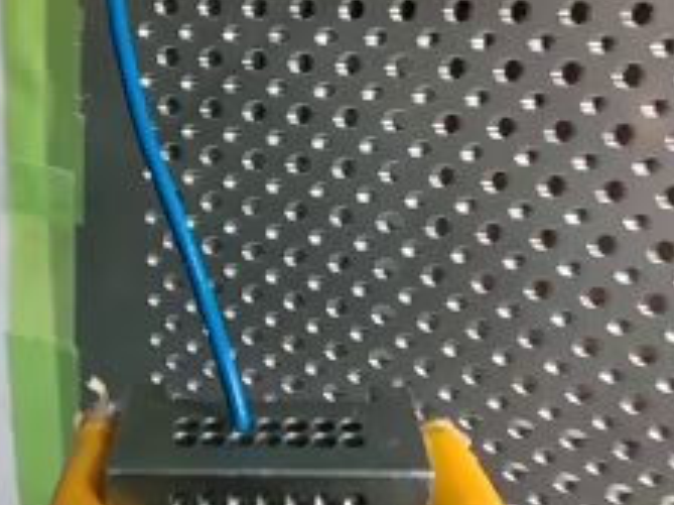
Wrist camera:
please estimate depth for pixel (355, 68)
353 mm
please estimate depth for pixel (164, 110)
383 mm
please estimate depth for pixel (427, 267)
359 mm
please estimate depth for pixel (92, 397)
435 mm
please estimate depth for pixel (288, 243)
377 mm
